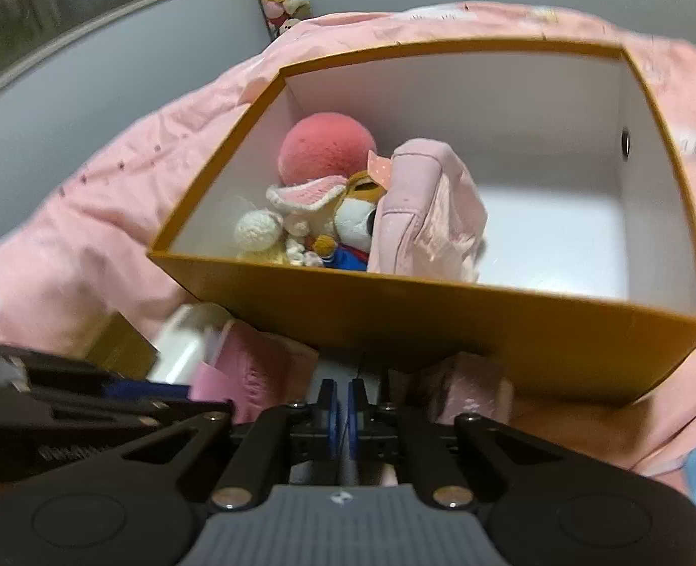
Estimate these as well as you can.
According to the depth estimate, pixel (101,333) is 18.8 centimeters from the camera.
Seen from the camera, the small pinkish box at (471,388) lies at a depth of 14.8 centimeters.
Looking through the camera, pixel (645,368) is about 11.7 centimeters away.
